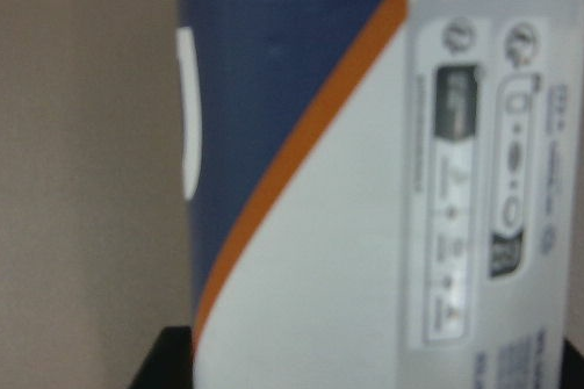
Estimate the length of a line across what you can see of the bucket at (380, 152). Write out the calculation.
Actual size ≈ 6.4 cm
Opposite edges: (184, 141), (578, 137)
Apparent size = sqrt((578 - 184)^2 + (141 - 137)^2) = 394 px
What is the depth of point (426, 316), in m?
0.076
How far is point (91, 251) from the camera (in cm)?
15.3
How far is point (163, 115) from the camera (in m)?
0.147
